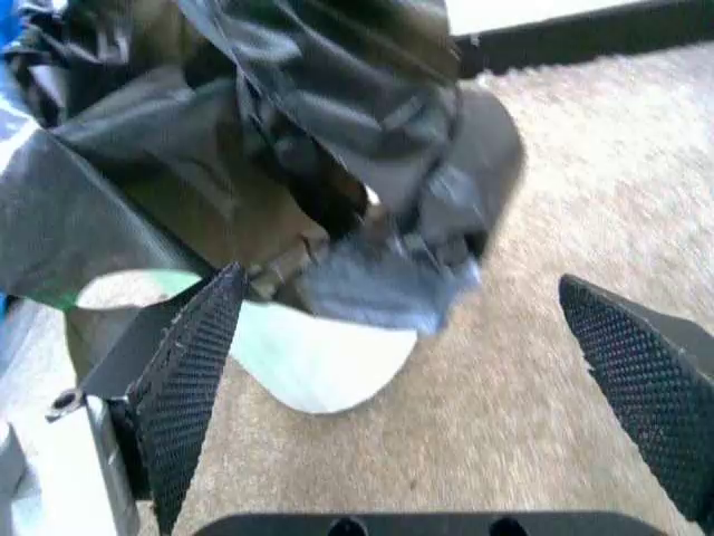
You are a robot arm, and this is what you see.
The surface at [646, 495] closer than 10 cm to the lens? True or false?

False.

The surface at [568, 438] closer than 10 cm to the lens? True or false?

False.

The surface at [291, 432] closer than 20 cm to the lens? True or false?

False.

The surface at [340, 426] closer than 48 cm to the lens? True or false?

True.

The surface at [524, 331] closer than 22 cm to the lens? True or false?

False.

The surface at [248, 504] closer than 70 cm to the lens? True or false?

True.

